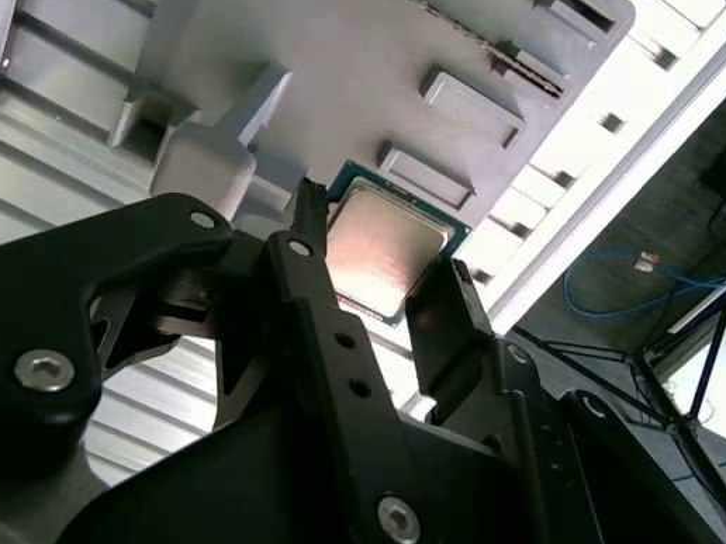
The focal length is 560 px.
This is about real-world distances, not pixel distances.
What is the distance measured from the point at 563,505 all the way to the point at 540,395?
0.103 feet

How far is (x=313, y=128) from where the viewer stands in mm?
317

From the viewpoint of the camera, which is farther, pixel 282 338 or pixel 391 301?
pixel 391 301

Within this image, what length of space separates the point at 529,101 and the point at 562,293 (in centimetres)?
115.4

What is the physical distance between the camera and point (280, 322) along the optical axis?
3.70 inches

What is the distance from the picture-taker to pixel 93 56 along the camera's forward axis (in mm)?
305

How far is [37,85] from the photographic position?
1.024 feet

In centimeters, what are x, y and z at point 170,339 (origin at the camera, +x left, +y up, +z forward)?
(3.7, -1.3, 10.6)

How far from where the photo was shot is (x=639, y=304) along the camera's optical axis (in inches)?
54.89

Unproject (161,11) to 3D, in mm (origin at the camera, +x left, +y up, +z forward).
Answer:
(106, 137, 288)

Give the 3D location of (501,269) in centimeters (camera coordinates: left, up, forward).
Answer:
(-9.1, 0.2, 37.1)

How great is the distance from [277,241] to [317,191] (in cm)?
3.9

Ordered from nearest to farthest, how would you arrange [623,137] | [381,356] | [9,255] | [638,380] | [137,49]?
[9,255] < [137,49] < [623,137] < [381,356] < [638,380]

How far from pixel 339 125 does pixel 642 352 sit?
3.949 feet

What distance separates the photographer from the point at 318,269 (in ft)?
0.356

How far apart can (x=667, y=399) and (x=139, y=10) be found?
1216 mm

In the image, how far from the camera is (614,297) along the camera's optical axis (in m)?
1.388

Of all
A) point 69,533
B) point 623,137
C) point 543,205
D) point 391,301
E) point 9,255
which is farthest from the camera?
point 543,205

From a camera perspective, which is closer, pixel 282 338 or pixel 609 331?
pixel 282 338

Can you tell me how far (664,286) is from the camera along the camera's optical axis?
4.484 feet

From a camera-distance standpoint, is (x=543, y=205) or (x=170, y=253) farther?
(x=543, y=205)

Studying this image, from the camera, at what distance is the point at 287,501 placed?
2.59 inches

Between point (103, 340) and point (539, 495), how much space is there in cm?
7.2
